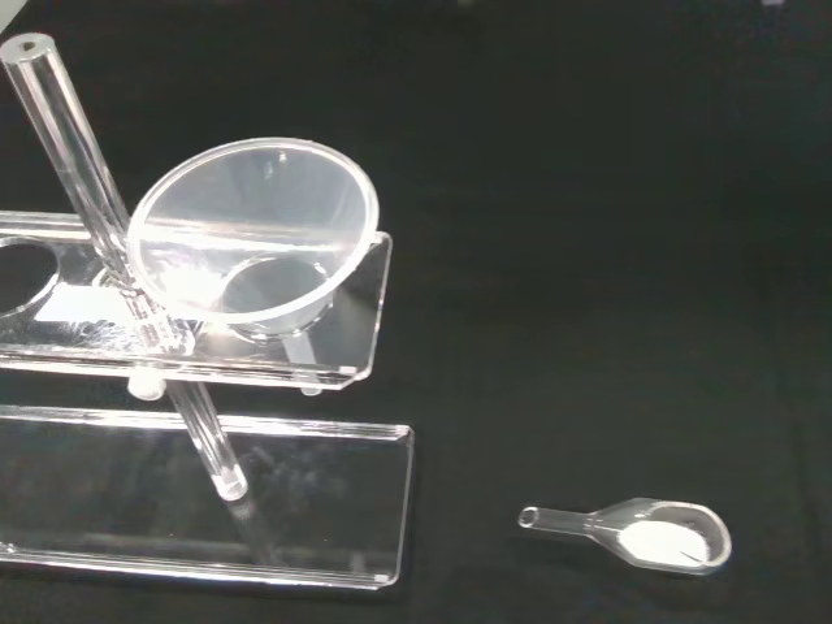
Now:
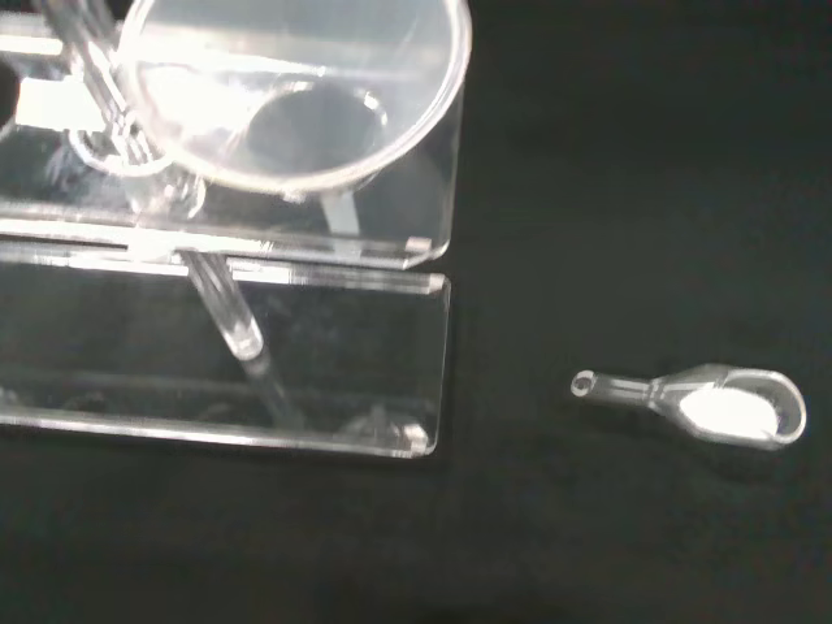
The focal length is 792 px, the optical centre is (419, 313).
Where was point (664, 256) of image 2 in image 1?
[603, 406]
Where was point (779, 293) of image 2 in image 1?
[705, 435]
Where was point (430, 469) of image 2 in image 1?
[394, 600]
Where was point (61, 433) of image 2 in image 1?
[65, 572]
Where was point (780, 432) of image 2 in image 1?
[710, 559]
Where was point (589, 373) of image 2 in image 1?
[533, 509]
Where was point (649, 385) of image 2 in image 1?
[586, 518]
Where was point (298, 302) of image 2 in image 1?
[280, 449]
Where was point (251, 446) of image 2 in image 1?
[233, 582]
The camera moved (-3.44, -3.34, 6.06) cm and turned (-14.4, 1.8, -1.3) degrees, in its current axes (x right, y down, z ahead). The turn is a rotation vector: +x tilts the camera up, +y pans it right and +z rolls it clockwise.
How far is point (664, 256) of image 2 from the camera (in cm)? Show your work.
In image 1: (603, 406)
Lens distortion: small
With the camera's turn undone = (603, 406) rotated by (14.4, -1.8, 1.3) degrees = (577, 210)
Disparity in x = 577 - 664 = -87 px
Pixels from centre = 577 - 419 = 158 px
Depth = (focal length · move right - pixels from centre · move ahead) / disparity = (792 · (-3.44) - 158 · 6.06) / (-87) = (-2724.48 - 957.48) / (-87) = -3681.96 / (-87) = 42.3 cm
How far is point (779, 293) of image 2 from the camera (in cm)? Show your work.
In image 1: (705, 435)
Lens distortion: small
With the camera's turn undone = (705, 435) rotated by (14.4, -1.8, 1.3) degrees = (674, 241)
Disparity in x = 674 - 779 = -105 px
Pixels from centre = 674 - 419 = 255 px
Depth = (focal length · move right - pixels from centre · move ahead) / disparity = (792 · (-3.44) - 255 · 6.06) / (-105) = (-2724.48 - 1545.3) / (-105) = -4269.78 / (-105) = 40.7 cm
